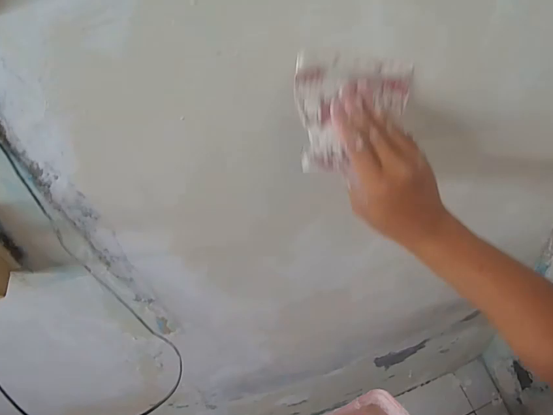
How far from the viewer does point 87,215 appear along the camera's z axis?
1.337 ft

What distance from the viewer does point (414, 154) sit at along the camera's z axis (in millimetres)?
360

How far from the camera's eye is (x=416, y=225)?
0.36 m

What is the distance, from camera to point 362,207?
380mm

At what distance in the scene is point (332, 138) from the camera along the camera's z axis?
0.37m

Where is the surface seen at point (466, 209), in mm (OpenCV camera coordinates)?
(306, 6, 602)

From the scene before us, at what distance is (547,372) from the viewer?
1.018 feet

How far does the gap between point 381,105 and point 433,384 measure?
4.676 ft

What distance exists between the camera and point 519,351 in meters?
0.33

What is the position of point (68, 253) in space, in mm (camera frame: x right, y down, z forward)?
(-251, 58, 434)

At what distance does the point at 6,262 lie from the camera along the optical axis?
0.39 m

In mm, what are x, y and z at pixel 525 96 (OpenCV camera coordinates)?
(341, -152, 464)

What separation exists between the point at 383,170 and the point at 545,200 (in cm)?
53.9

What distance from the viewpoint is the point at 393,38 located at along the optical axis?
351 mm
